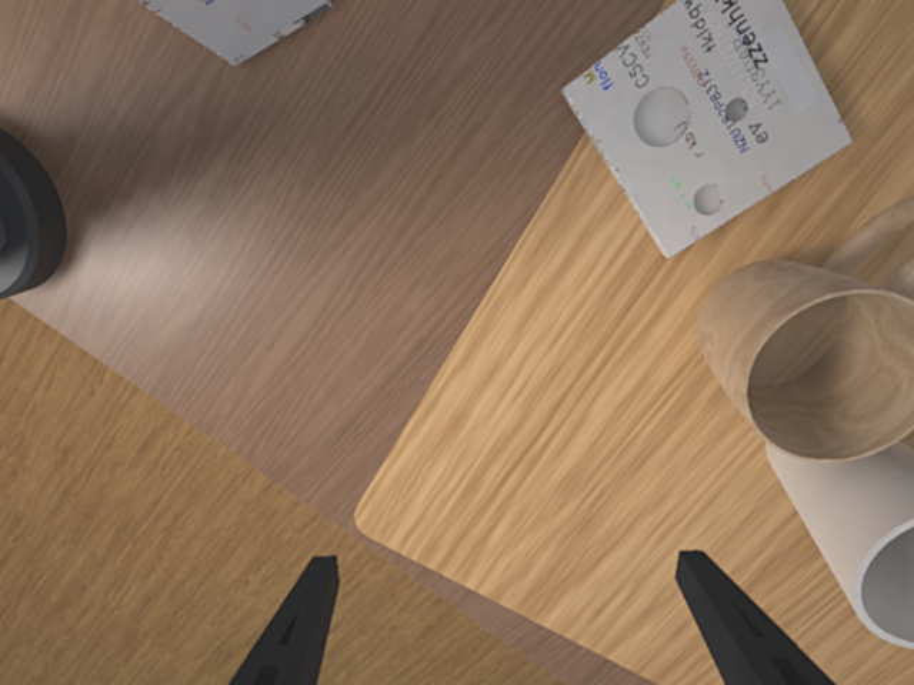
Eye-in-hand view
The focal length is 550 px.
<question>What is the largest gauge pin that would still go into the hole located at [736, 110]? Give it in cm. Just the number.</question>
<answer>0.9</answer>
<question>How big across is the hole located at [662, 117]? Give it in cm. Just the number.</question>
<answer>2.4</answer>
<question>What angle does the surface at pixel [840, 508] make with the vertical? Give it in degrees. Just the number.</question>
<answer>6</answer>
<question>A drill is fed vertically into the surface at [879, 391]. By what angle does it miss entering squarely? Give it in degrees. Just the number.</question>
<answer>88</answer>
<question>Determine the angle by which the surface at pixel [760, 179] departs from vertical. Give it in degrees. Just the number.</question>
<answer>90</answer>
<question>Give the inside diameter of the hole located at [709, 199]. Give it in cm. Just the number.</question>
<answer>1.3</answer>
